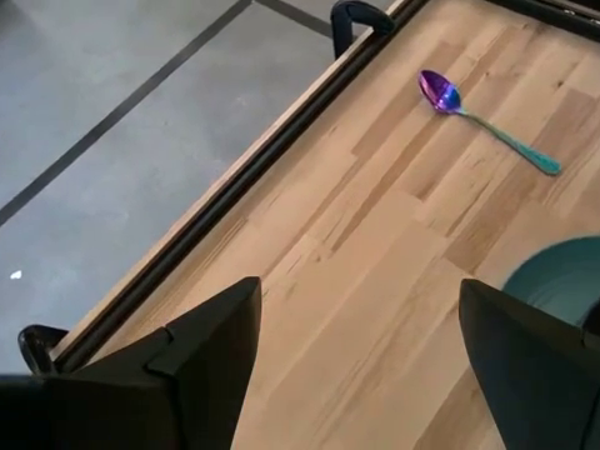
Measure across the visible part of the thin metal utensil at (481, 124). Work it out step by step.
Physical span ≈ 19.9 cm
Edges: (418, 77), (549, 174)
Apparent span = √((549 − 418)² + (174 − 77)²) = 163 px
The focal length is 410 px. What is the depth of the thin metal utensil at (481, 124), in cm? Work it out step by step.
Distance from the camera = focal length × physical span ÷ apparent span = 410 × 19.9 ÷ 163 = 50.1 cm
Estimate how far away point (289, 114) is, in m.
0.525
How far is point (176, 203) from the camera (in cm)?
160.0
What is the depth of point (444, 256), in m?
0.434
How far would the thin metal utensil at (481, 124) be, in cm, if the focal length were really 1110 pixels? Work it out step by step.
Distance from the camera = focal length × physical span ÷ apparent span = 1110 × 19.9 ÷ 163 = 135.5 cm
